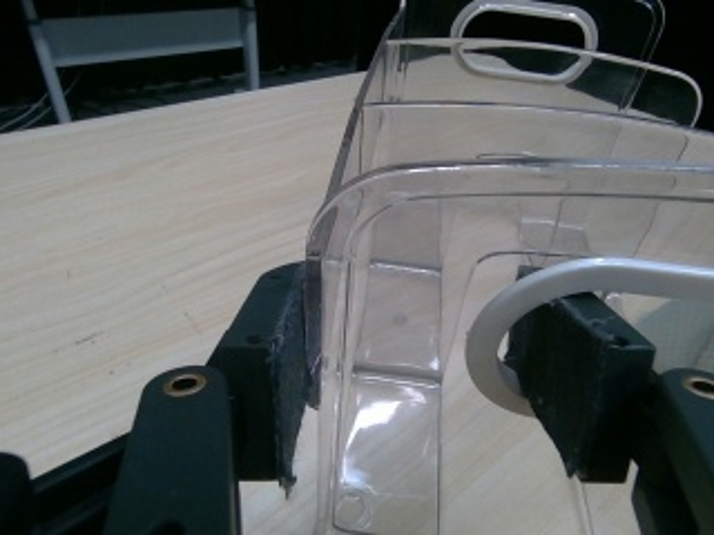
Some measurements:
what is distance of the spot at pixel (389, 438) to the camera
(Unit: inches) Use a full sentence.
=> Looking through the camera, the spot at pixel (389, 438) is about 8 inches away.
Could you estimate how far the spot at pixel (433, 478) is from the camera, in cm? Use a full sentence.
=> The z-distance from the camera to the spot at pixel (433, 478) is 19 centimeters.
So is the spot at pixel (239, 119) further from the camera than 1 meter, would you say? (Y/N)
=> N
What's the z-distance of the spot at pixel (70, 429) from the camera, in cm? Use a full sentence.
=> From the viewpoint of this photo, the spot at pixel (70, 429) is 19 centimeters away.
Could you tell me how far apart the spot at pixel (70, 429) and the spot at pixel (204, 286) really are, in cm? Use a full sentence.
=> The distance of the spot at pixel (70, 429) from the spot at pixel (204, 286) is about 9 centimeters.
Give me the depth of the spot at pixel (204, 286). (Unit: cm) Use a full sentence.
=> The camera is separated from the spot at pixel (204, 286) by 26 centimeters.
